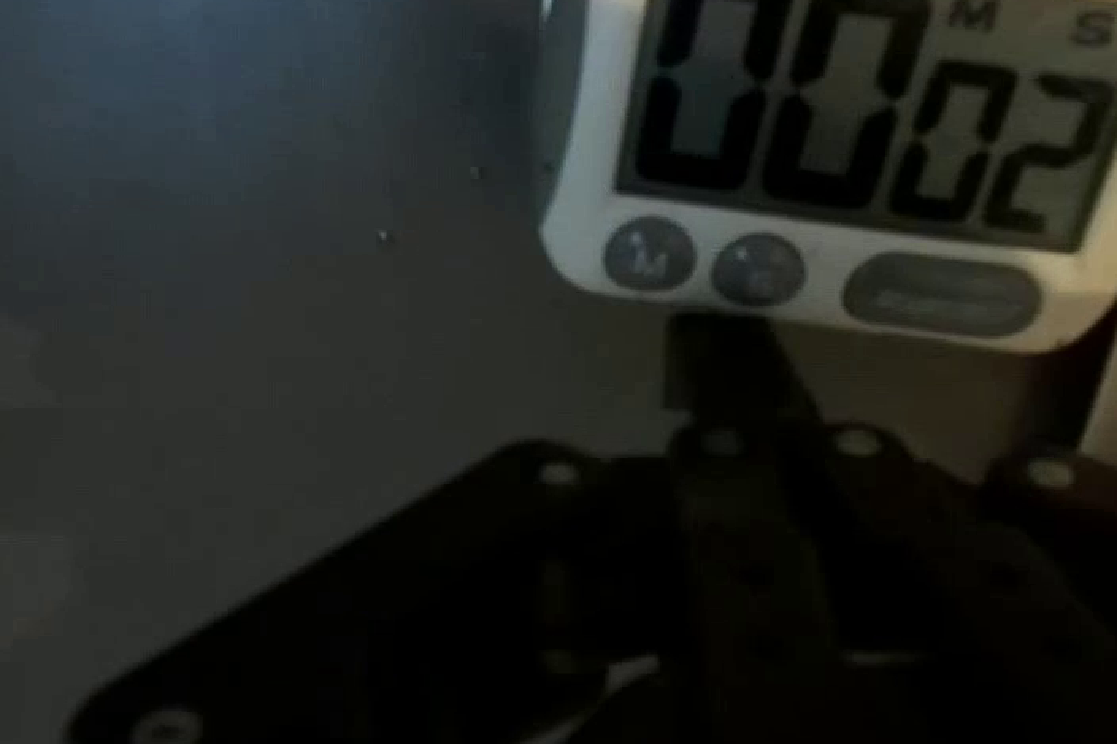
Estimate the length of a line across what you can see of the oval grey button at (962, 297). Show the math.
Real size ≈ 2.6 cm
Endpoints: (848, 282), (1038, 308)
Apparent size = sqrt((1038 - 848)^2 + (308 - 282)^2) = 192 px
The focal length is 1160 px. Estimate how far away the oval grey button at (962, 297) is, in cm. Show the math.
Distance from the camera = focal length * real size / apparent size = 1160 * 2.6 / 192 = 15.7 cm
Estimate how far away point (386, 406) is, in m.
0.20
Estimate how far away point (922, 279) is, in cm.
15.9
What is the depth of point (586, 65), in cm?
14.8
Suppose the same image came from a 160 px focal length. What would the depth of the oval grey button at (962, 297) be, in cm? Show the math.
Distance from the camera = focal length * real size / apparent size = 160 * 2.6 / 192 = 2.2 cm
